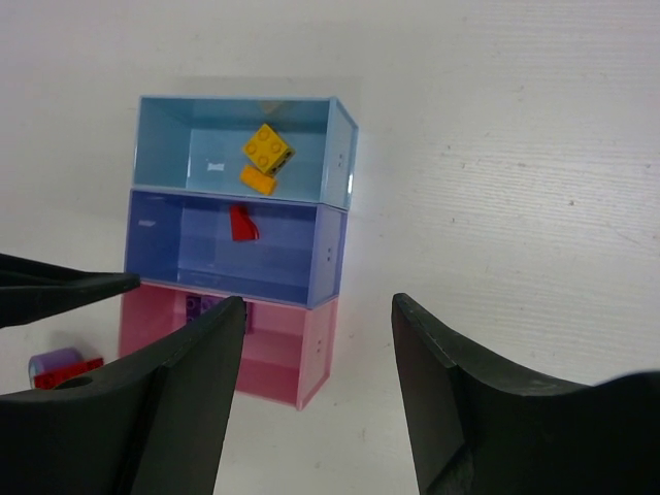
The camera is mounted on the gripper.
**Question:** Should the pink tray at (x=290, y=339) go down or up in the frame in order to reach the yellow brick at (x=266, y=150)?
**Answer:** Up

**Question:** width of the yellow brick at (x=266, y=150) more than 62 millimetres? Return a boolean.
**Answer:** False

